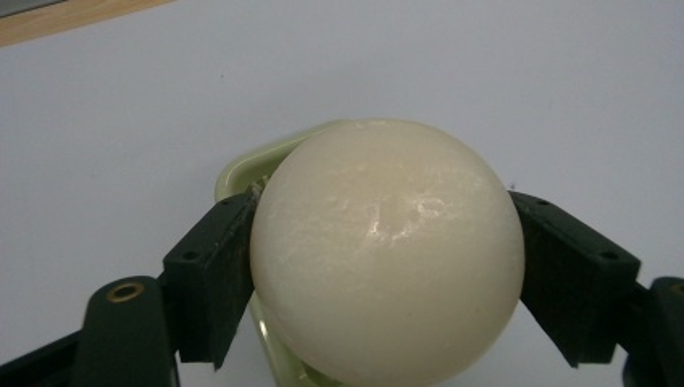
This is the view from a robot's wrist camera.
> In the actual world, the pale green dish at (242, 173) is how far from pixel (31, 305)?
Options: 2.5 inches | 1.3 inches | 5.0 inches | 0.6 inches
5.0 inches
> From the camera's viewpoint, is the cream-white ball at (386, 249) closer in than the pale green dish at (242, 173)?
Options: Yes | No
Yes
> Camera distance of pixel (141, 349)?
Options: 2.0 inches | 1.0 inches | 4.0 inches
2.0 inches
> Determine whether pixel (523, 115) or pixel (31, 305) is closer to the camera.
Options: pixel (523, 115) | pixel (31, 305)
pixel (31, 305)
